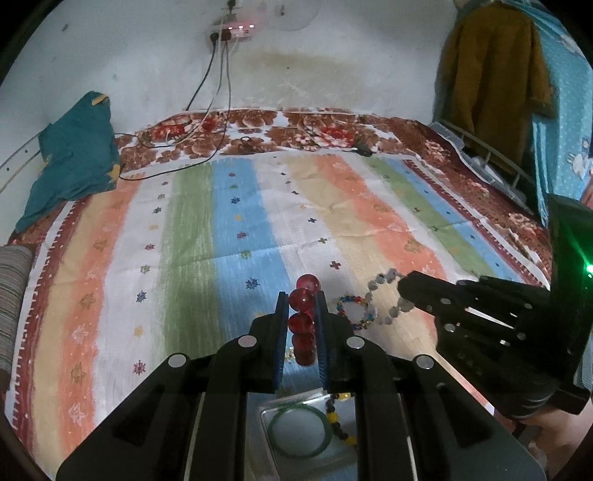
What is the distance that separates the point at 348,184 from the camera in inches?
23.93

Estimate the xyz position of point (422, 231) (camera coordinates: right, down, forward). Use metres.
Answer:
(0.302, -0.032, 0.506)

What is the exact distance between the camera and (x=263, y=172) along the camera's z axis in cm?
60.9

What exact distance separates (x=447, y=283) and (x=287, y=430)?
0.232 meters

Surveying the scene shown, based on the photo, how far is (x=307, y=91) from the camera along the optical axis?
856mm

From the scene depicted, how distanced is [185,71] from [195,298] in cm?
89.6

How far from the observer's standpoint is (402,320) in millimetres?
324

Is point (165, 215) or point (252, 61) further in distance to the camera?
point (252, 61)

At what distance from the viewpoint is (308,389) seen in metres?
0.245

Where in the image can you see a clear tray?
[267,414]

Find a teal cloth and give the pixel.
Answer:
(73,158)

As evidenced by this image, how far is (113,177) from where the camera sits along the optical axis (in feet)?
1.718

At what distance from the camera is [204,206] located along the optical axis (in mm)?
477

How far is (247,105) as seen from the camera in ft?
2.740

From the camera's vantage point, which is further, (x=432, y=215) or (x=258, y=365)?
(x=432, y=215)

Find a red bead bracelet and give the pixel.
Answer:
[303, 321]

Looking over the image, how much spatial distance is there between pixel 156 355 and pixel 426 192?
2.712 feet

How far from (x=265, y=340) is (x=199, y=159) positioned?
0.708 meters

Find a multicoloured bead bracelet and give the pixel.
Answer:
(355, 313)

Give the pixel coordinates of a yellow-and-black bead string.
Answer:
(339, 422)

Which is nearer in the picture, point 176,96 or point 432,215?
point 432,215

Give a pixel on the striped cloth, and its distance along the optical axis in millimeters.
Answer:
(229, 237), 419 millimeters

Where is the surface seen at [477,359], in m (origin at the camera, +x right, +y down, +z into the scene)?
(0.087, 0.057, 0.076)
